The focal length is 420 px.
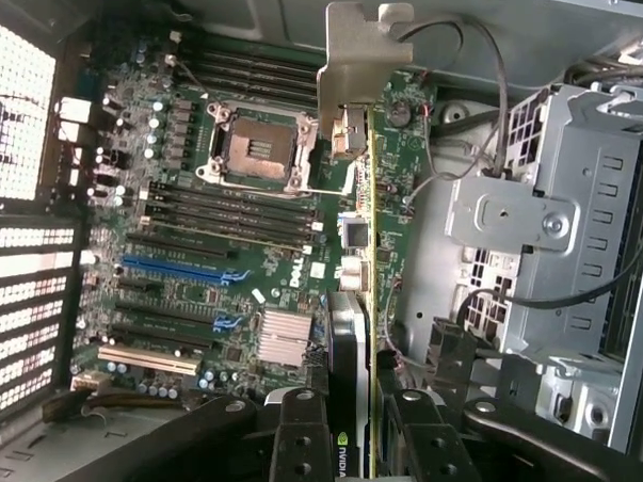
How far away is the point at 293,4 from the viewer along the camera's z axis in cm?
29.7

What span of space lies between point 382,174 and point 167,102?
0.198 m

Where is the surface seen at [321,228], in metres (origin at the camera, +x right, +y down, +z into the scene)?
(0.000, -0.010, 0.353)

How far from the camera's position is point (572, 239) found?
0.290 m

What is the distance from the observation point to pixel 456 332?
0.983 ft

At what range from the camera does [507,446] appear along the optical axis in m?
0.092

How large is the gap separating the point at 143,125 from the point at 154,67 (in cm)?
5.1

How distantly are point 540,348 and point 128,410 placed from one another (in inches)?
12.90

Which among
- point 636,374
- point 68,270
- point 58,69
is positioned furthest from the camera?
point 68,270

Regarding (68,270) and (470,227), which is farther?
(68,270)

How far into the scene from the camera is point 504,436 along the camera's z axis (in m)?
0.091

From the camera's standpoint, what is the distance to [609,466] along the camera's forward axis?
76 mm

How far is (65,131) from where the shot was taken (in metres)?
0.342

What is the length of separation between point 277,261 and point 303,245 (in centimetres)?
2.7

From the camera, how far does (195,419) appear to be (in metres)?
0.094

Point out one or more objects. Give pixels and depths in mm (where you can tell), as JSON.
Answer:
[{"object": "metal drive cage", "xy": [542, 214], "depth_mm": 288}, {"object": "gpu", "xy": [355, 246]}, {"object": "green motherboard", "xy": [201, 225], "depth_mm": 368}]

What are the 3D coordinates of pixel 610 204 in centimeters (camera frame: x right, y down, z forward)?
(20.2, -2.6, 28.8)

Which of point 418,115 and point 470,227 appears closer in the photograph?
point 470,227
